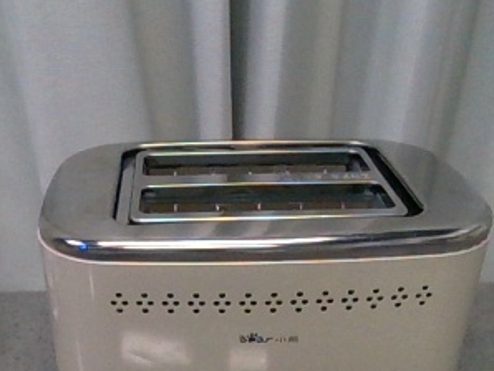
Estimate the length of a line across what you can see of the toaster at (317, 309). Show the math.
True size ≈ 23.2 cm
Edges: (52, 309), (468, 309)
Size in the image = 468 - 52 = 416 px
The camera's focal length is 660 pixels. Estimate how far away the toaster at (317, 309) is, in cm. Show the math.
Depth = focal length × true size / size in the image = 660 × 23.2 / 416 = 36.8 cm
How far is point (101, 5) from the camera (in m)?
0.50
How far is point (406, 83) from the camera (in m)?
0.56
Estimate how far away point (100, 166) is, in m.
0.41
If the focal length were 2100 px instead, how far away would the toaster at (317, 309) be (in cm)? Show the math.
Depth = focal length × true size / size in the image = 2100 × 23.2 / 416 = 117.1 cm
